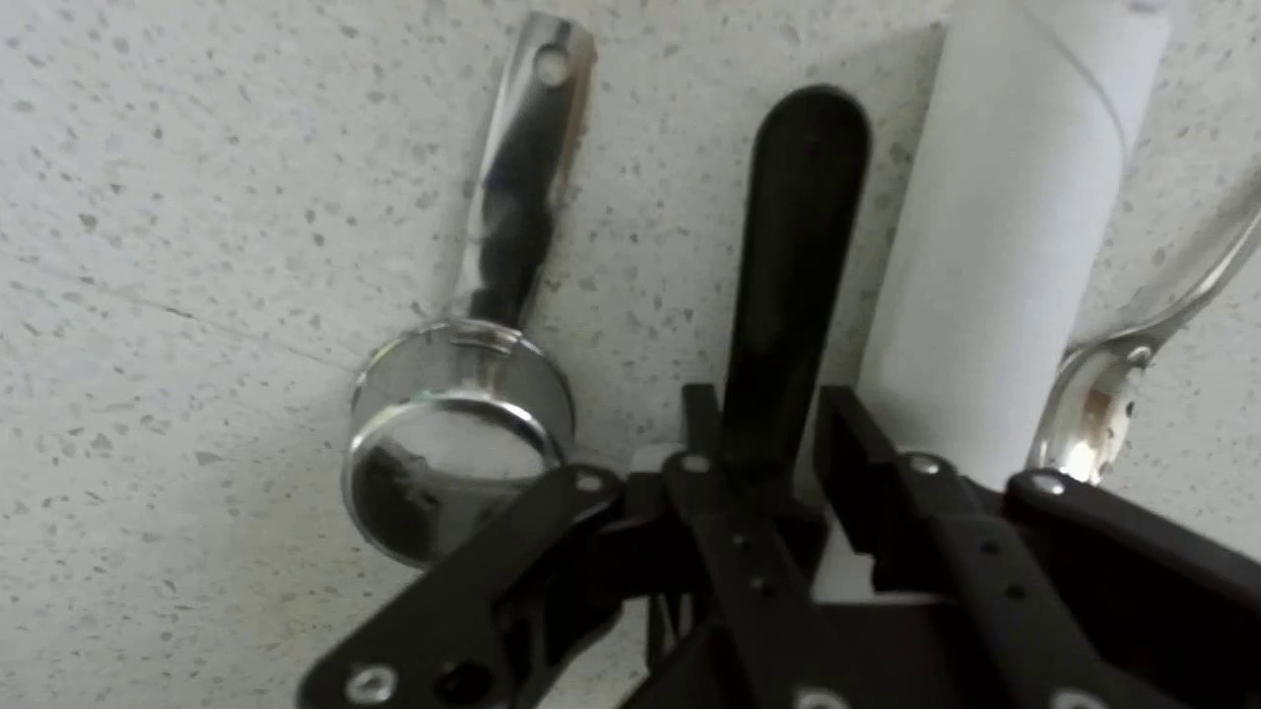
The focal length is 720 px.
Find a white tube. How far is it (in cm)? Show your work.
Pixel: (994, 237)
Edge pixels: (907, 190), (1098, 250)
Span in pixels = sqrt((1098 - 907)^2 + (250 - 190)^2) = 200 px
Physical span: about 4.2 cm
Depth = focal length * physical span / span in pixels = 720 * 4.2 / 200 = 15.1 cm
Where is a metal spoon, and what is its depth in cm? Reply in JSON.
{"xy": [1093, 404], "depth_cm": 20.4}
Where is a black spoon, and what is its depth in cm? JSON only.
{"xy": [803, 237], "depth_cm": 16.0}
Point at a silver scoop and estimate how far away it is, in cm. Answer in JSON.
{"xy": [459, 438], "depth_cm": 14.7}
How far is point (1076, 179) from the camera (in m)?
0.149
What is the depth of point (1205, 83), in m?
0.183
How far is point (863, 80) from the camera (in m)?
0.166
